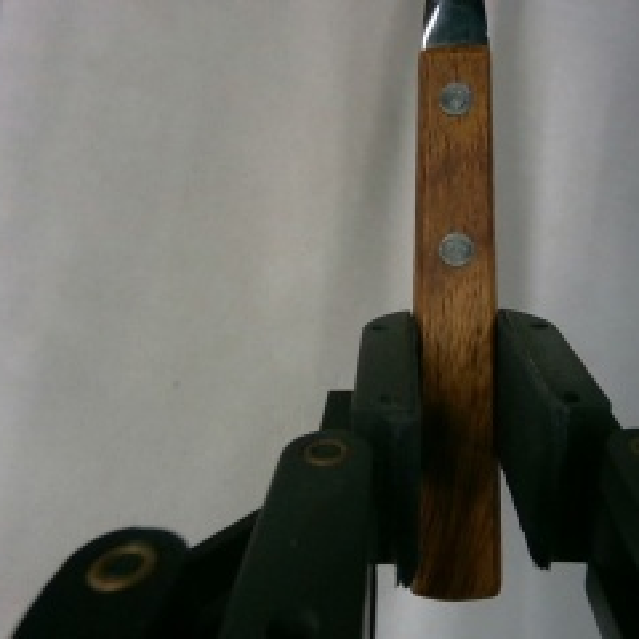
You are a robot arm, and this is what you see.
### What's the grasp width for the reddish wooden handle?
1.2 cm

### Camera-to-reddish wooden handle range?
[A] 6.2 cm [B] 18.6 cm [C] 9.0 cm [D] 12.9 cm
[C] 9.0 cm

